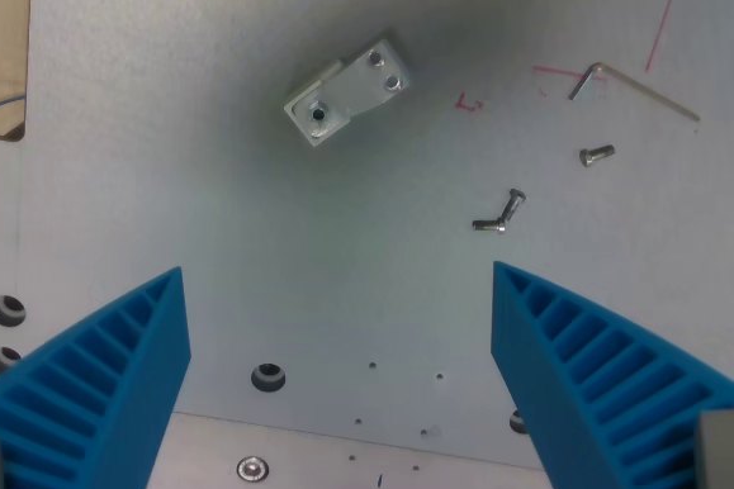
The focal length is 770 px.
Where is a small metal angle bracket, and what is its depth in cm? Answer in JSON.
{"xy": [347, 91], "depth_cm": 28.5}
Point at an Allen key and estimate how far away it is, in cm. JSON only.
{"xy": [652, 94], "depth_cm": 30.2}
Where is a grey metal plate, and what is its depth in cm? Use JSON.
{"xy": [240, 209], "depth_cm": 32.0}
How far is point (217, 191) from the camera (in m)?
0.316
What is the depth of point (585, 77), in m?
0.299
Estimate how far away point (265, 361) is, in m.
0.351
